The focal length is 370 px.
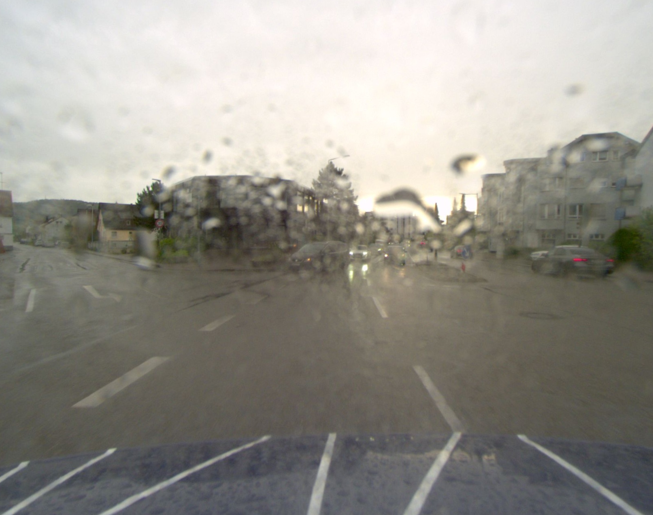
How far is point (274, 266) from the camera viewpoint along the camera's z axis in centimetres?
2274

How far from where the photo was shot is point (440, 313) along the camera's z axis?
8.60 metres

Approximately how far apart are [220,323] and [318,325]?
211cm

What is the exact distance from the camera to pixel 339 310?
926cm

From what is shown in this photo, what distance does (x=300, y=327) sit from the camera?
7418 mm

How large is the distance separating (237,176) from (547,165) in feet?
107

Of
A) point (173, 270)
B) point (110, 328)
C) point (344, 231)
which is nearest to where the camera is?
point (110, 328)

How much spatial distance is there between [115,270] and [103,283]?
24.0 ft

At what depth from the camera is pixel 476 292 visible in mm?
12064

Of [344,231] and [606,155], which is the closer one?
[606,155]

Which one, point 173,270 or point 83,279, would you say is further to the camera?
point 173,270

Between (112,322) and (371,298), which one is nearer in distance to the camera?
(112,322)

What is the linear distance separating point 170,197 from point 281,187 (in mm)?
14035

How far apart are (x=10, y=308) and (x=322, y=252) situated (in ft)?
42.8

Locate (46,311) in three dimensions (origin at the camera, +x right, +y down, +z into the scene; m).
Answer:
(-6.97, 1.32, 9.32)

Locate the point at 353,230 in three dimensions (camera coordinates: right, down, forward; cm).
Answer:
(467, -479, 6421)

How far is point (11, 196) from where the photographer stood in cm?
7501

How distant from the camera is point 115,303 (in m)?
10.3

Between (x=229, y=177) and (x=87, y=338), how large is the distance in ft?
98.8

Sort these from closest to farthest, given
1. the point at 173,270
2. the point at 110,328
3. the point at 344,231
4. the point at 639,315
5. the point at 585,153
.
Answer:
the point at 110,328 → the point at 639,315 → the point at 173,270 → the point at 585,153 → the point at 344,231

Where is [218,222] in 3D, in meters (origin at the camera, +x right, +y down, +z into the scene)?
(-10.66, -3.44, 36.51)

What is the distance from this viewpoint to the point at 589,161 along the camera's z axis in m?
38.3

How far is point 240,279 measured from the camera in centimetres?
1698
